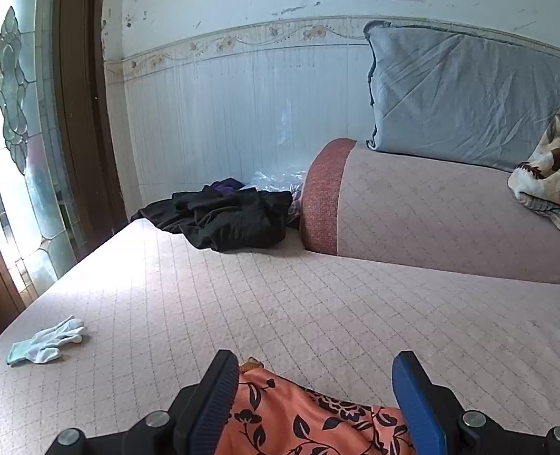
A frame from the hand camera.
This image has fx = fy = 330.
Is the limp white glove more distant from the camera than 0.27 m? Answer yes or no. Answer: yes
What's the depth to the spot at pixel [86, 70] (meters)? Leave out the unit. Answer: 0.97
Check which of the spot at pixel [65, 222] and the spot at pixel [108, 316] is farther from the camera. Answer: spot at pixel [65, 222]
